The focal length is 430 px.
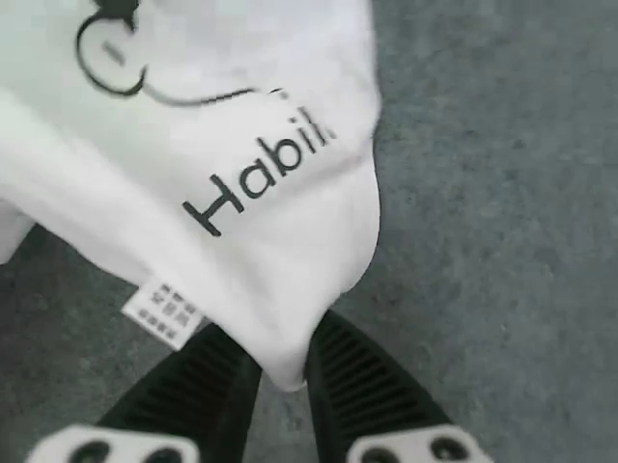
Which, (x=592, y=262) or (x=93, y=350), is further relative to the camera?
(x=592, y=262)

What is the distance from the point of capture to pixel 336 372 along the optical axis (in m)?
0.099

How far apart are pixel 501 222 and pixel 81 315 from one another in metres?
0.239

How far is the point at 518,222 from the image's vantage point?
27.4 cm

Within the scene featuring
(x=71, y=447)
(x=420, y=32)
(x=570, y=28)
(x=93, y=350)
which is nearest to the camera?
(x=71, y=447)

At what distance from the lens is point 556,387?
0.303 m

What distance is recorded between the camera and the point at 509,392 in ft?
0.951

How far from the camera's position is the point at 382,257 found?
0.819ft

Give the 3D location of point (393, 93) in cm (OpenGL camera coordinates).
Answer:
(4.1, 7.6, -23.7)

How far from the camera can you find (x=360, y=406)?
0.089 meters

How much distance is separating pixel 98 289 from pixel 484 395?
0.783ft

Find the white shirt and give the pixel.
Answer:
[145,163]

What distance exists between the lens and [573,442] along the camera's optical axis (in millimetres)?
315

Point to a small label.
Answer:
(162, 310)

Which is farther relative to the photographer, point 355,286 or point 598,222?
point 598,222

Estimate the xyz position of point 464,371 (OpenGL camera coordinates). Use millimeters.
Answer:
(93, -89, -277)

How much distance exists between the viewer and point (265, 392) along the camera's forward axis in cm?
23.5

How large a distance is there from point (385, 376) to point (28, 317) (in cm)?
18.0

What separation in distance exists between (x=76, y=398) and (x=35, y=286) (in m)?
0.058
